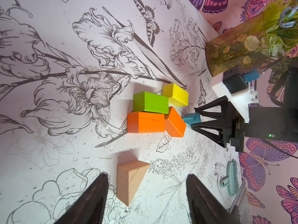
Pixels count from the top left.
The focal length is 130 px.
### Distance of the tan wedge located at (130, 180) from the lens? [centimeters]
Maybe 16.6 cm.

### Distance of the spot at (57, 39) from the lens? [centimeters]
Maybe 14.8 cm.

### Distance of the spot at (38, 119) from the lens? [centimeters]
Maybe 13.0 cm.

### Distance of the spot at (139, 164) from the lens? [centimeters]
Maybe 18.8 cm.

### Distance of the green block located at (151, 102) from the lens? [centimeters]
Maybe 20.5 cm.

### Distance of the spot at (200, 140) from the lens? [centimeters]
Maybe 37.8 cm.

